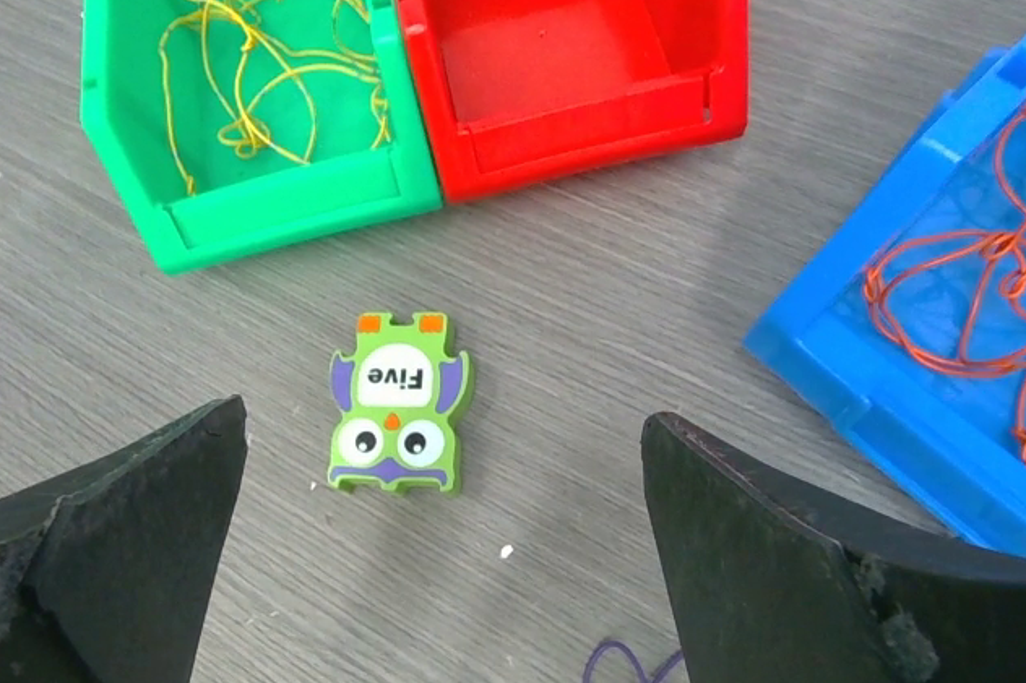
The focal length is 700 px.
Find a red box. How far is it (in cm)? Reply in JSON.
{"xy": [577, 51], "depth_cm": 32.3}
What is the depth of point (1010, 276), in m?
0.26
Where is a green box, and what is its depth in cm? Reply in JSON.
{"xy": [270, 203], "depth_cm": 27.8}
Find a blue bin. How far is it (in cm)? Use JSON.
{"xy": [924, 422], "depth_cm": 20.1}
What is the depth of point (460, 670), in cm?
25.1
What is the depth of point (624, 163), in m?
0.28
